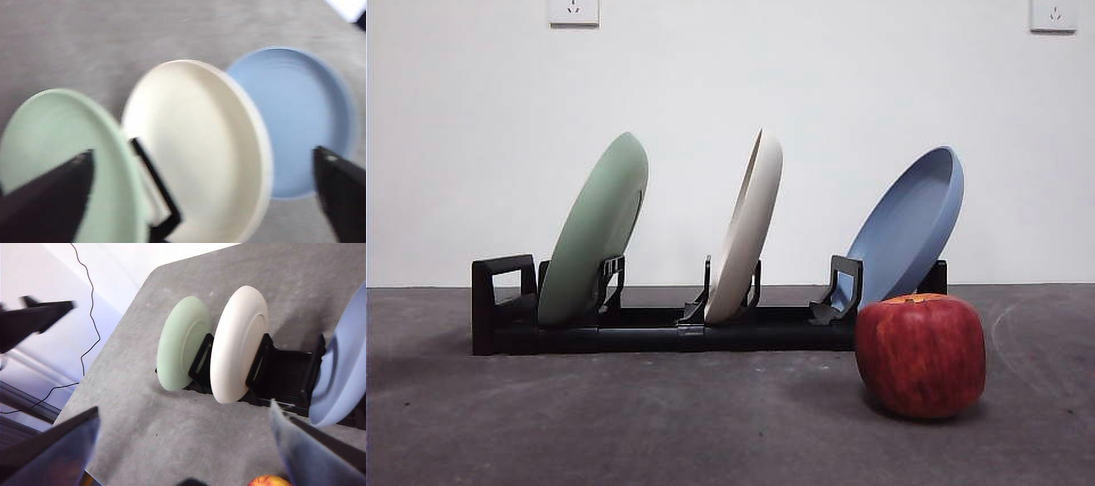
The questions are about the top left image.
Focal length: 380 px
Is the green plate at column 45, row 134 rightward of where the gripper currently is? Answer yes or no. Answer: no
